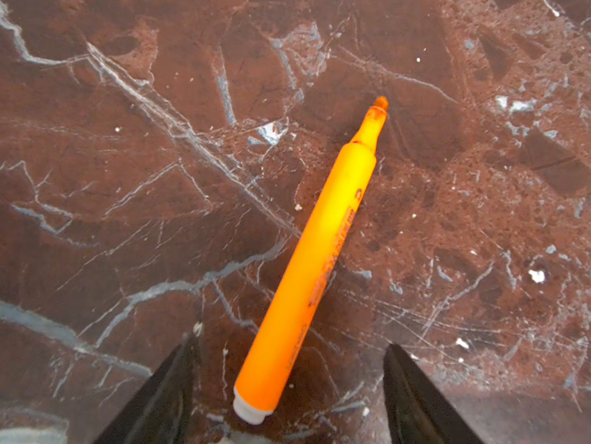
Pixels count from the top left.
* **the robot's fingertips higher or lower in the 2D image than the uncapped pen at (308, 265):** Lower.
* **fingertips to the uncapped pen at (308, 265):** 8 millimetres right / 14 millimetres up / 26 millimetres forward.
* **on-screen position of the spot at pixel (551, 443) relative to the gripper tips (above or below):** Below.
